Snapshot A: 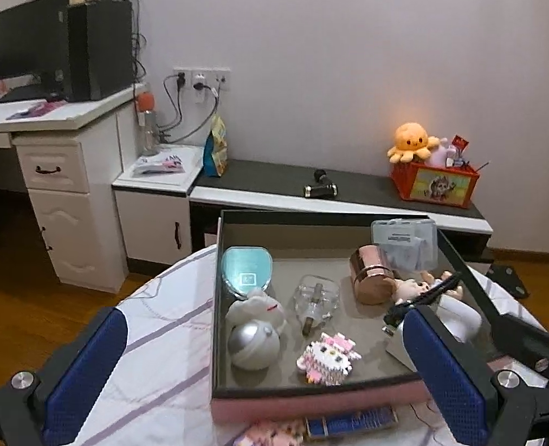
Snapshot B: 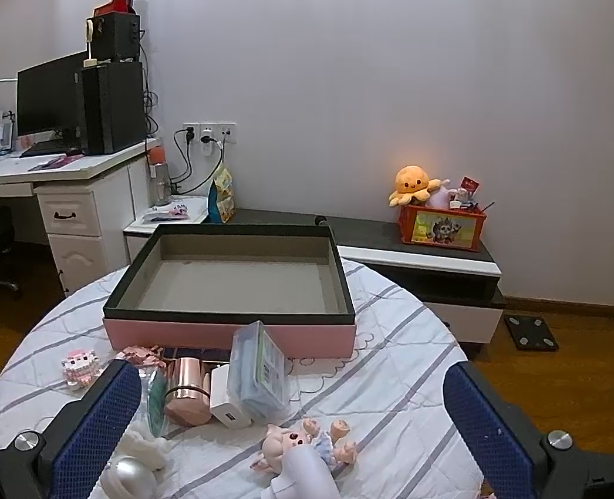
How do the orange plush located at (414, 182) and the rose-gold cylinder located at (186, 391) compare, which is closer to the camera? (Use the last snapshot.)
The rose-gold cylinder.
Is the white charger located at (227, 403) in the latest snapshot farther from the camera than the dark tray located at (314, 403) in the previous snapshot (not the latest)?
Yes.
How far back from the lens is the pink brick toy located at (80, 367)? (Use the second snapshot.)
31 centimetres.
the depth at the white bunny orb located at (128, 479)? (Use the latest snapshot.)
20 centimetres.
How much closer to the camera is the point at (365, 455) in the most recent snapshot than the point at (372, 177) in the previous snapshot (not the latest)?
114 centimetres.
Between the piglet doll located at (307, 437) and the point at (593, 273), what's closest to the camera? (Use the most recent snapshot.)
The piglet doll located at (307, 437).
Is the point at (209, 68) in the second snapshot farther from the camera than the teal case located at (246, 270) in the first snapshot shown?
Yes.
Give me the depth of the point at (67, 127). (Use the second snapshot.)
138 centimetres.
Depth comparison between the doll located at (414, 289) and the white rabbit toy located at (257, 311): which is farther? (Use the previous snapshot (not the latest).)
The doll.
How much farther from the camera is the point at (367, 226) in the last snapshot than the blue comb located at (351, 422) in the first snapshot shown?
130 centimetres.
